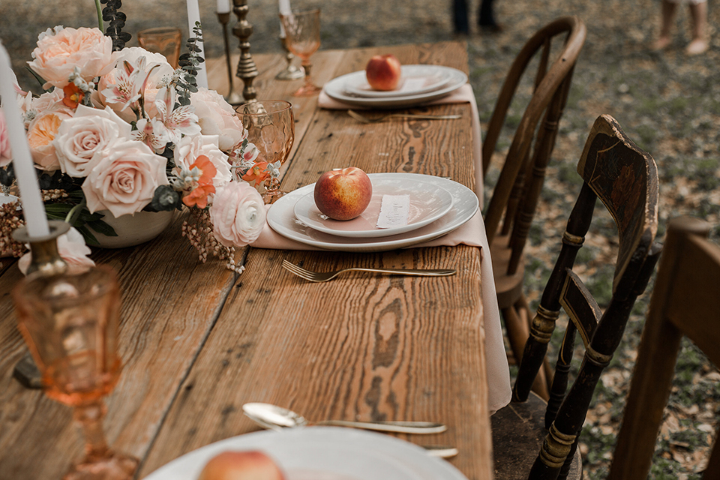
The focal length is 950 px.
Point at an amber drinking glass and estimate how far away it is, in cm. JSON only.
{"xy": [269, 137], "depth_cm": 128.0}
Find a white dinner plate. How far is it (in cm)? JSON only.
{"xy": [383, 244], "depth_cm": 112.0}
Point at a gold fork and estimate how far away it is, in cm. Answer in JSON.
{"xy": [335, 274], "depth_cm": 110.9}
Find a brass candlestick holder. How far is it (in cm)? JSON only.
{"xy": [40, 268], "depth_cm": 95.7}
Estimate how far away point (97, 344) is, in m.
0.816
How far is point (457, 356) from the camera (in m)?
0.966
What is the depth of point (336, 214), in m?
1.191
